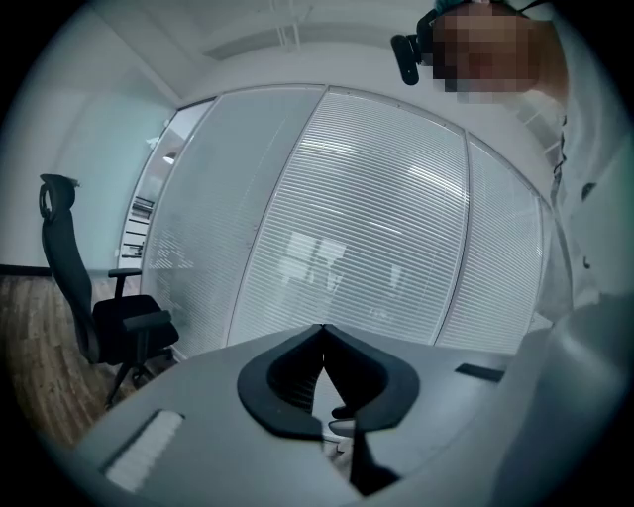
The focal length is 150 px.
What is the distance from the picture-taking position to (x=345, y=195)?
0.737m

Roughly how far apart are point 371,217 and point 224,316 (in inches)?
39.10

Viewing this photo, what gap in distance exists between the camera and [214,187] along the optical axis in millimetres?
840

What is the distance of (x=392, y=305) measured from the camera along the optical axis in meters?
0.668

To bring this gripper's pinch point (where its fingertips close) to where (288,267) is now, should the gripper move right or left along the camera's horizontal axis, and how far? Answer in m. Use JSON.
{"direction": "left", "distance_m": 0.156}

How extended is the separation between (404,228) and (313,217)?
0.469 meters

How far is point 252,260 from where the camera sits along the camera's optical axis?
0.763 m

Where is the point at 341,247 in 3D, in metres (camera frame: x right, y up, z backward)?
(0.112, 0.022, -0.718)

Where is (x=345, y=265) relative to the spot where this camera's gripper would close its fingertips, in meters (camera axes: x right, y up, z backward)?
(0.122, -0.016, -0.598)

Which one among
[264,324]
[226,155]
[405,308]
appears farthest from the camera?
[226,155]

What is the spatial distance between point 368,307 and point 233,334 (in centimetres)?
77.2

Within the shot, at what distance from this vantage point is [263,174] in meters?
0.801

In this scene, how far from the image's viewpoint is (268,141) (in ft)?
2.694

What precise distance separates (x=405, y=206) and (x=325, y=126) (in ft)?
2.307

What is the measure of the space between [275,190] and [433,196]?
88.4 centimetres

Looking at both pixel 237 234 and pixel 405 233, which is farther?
pixel 237 234

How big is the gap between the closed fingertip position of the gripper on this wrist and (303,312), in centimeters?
65.6

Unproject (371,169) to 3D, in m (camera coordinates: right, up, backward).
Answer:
(0.294, 0.449, -0.733)

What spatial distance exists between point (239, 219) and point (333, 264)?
59.0 centimetres

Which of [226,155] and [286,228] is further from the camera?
[226,155]

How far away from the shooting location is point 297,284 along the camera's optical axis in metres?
0.726

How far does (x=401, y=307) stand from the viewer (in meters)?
0.662

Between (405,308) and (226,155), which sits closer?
(405,308)

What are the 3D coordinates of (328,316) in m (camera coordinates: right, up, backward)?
(0.050, -0.319, -0.696)

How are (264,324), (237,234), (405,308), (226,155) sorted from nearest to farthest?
(405,308) → (264,324) → (237,234) → (226,155)

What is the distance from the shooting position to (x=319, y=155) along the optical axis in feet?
2.531

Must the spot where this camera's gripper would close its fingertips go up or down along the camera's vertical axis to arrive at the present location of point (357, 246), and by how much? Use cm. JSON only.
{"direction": "up", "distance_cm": 8.0}
